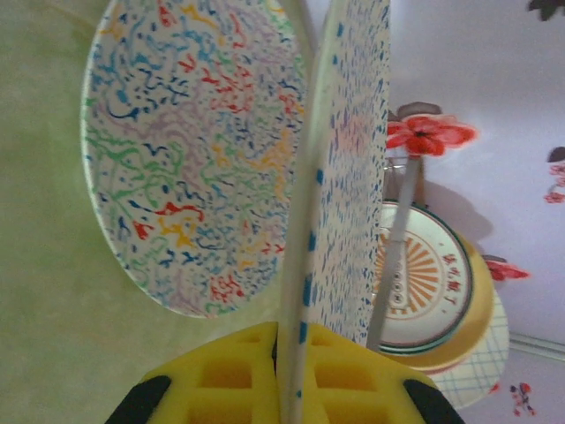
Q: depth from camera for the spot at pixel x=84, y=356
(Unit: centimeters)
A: 17.9 centimeters
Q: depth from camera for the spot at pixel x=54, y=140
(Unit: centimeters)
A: 15.5 centimeters
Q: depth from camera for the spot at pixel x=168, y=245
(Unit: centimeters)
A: 20.8 centimeters
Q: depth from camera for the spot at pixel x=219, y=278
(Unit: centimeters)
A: 25.2 centimeters
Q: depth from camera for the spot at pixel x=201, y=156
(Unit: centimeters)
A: 22.9 centimeters
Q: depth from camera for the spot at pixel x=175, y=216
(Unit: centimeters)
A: 21.3 centimeters
